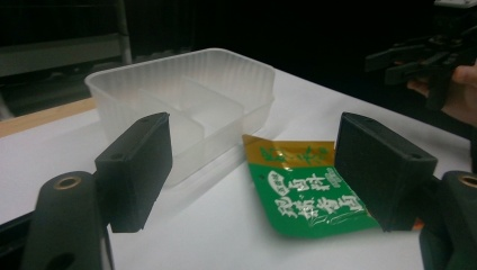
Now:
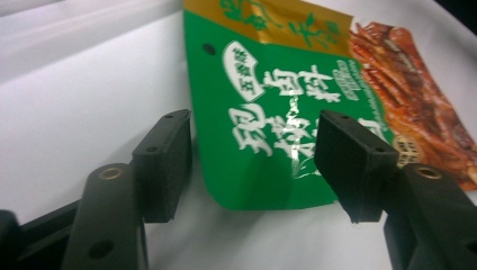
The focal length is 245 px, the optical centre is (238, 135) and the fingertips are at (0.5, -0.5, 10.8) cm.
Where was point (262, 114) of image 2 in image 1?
[290, 200]
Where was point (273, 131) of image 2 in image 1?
[297, 207]
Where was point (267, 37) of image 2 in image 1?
[287, 165]
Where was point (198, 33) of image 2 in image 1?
[255, 171]
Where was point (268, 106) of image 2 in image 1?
[292, 197]
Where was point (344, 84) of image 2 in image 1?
[332, 180]
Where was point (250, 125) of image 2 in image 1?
[285, 205]
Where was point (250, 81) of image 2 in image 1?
[282, 187]
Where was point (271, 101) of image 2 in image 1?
[294, 194]
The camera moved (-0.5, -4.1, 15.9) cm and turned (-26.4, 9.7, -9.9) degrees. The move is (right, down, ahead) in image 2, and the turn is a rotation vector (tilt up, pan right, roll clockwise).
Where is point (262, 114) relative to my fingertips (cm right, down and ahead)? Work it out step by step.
In image 1: (290, 200)
Lens distortion: small, but the point shifts too little to triangulate reliably
Estimated depth ≈ 12.5 cm
Right of the camera = (x - centre x) · depth / focal length = (262 - 238) · 12.5 / 245 = 1.2 cm
Down from the camera = (y - centre y) · depth / focal length = (114 - 135) · 12.5 / 245 = -1.1 cm
From the fingertips = (right, down, depth) - fingertips = (1.2, -1.1, 12.5) - (0.5, -0.5, 10.8) = (0.7, -0.6, 1.7) cm
Between the fingers? no
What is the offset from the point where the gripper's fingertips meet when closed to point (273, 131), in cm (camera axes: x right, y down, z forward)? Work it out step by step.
In image 1: (297, 207)
Lens distortion: small
With the camera's turn undone = (297, 207) rotated by (26.4, -9.7, 9.9) degrees = (250, 97)
Disparity in y = 97 - 131 = -34 px
Pixels from centre = 97 - 135 = -38 px
Depth = (focal length · move down - pixels from centre · move ahead) / disparity = (245 · (-4.1) - (-38) · 15.9) / (-34) = (-1004.5 - (-604.2)) / (-34) = -400.3 / (-34) = 11.8 cm
Right of the camera = (x - centre x) · depth / focal length = (273 - 238) · 11.8 / 245 = 1.7 cm
Down from the camera = (y - centre y) · depth / focal length = (131 - 135) · 11.8 / 245 = -0.2 cm
From the fingertips = (right, down, depth) - fingertips = (1.7, -0.2, 11.8) - (0.5, -0.5, 10.8) = (1.2, 0.3, 1.0) cm
Between the fingers? maybe
